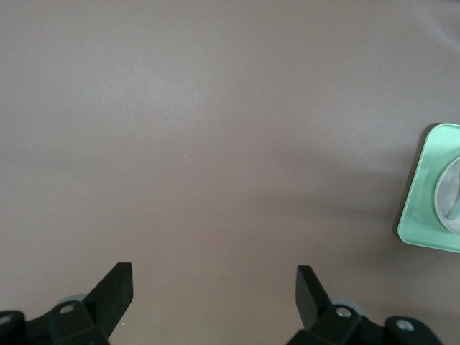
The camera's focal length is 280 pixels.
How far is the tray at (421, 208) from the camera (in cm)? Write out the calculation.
True size ≈ 24.9 cm
Edges: (428, 134), (428, 246)
Size in the image = 246 - 134 = 112 px
Distance from the camera = focal length × true size / size in the image = 280 × 24.9 / 112 = 62.2 cm
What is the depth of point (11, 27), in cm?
54.2
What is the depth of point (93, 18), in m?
0.538
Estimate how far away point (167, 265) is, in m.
0.628
